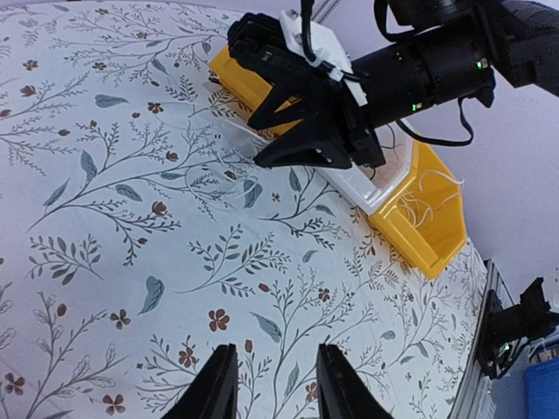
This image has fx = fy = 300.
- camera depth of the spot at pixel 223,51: 284 mm.
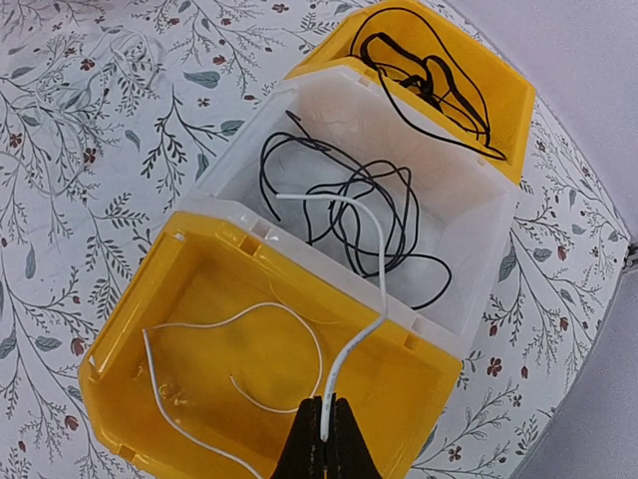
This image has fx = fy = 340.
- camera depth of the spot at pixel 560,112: 374 mm.
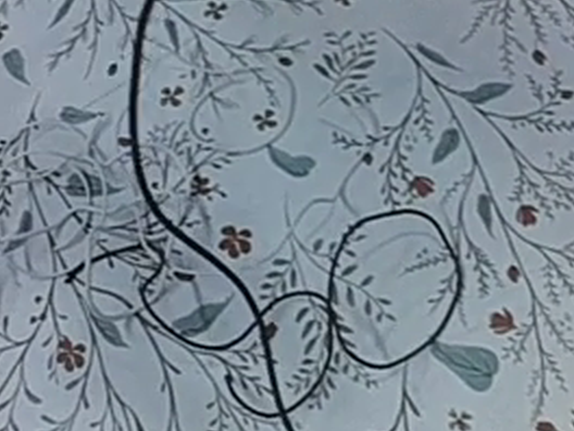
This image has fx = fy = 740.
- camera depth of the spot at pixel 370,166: 365 mm.
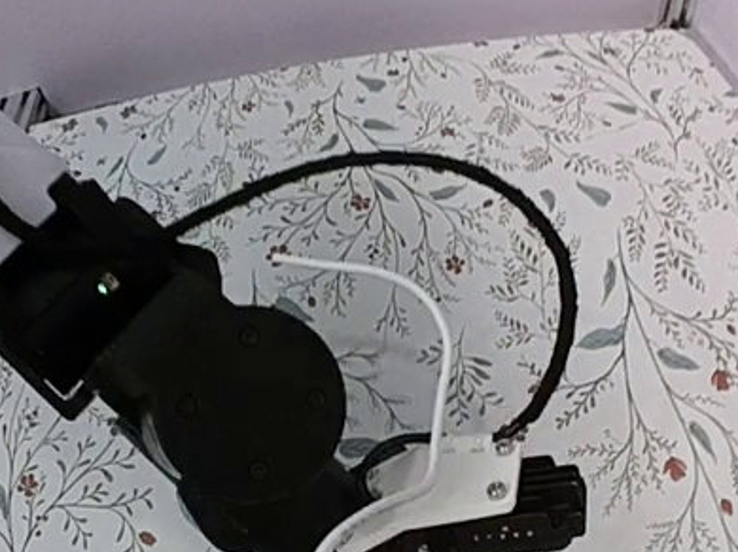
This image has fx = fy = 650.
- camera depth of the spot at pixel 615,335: 410 mm.
